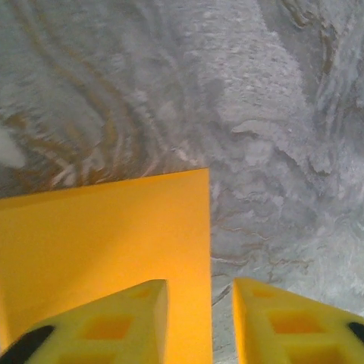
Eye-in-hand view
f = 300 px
### Taking point (100, 272) as the closer one, how much farther is point (206, 128)? Round it. Write numbers in words.
Two centimetres.

### Range to the paper at (99, 242)? Round it. Write numbers in words.
Twelve centimetres.

### which of point (221, 119) and point (330, 314) does the camera see from farther away
Point (221, 119).

### Which one is more distant from the lens: point (352, 206) or point (125, 265)?
Point (352, 206).

### So how far away from us is point (53, 34) in this picture? Round it. Write numbers in words.
Ten centimetres.

### Next, the distance between the paper at (99, 242) and point (221, 119). Round it. Write numbers in words.
Eight centimetres.

### Could you work out the distance between point (330, 314) and point (125, 265)? Round it. Write numbers in words.
Nine centimetres.

### I need the actual distance from point (206, 128) to point (352, 206), not the on-screen one. Round it. Write numbers in words.
Twenty centimetres.

